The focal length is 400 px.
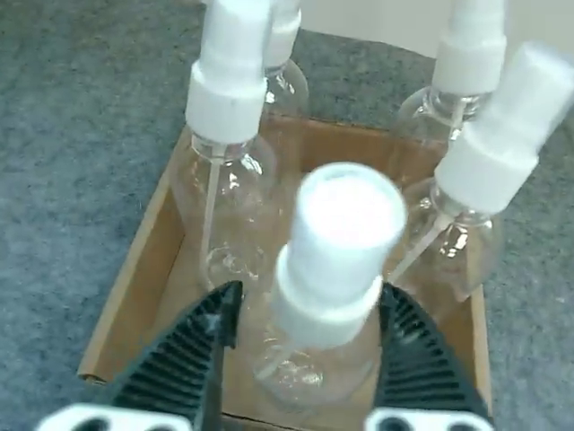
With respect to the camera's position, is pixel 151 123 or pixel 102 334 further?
pixel 151 123

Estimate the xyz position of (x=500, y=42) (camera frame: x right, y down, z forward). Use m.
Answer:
(0.068, -0.059, 0.138)

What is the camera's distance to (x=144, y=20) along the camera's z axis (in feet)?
1.123

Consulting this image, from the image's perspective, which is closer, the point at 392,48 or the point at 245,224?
the point at 245,224

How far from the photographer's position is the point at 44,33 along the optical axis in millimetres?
324

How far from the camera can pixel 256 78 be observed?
0.117 m

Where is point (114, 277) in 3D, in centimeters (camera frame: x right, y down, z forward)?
(-9.7, 3.3, 21.5)

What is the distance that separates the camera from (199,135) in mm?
127

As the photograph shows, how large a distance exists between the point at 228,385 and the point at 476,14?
0.180 metres

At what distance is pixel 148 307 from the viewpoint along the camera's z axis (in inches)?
7.58

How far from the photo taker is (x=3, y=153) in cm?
25.6

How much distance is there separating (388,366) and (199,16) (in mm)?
347

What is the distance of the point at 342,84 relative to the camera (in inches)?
12.25

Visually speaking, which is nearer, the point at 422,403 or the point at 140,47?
the point at 422,403

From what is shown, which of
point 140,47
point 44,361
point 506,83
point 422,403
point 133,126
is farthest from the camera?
point 140,47

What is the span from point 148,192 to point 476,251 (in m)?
0.189

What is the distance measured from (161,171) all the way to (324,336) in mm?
188

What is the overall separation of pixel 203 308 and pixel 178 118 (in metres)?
0.208

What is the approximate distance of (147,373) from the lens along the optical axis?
8.5cm

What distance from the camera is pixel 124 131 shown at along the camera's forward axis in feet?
0.894

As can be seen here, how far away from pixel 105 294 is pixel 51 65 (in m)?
0.199

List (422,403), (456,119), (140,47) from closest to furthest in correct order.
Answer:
1. (422,403)
2. (456,119)
3. (140,47)

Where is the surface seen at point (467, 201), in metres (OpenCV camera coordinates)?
(0.049, -0.004, 0.116)
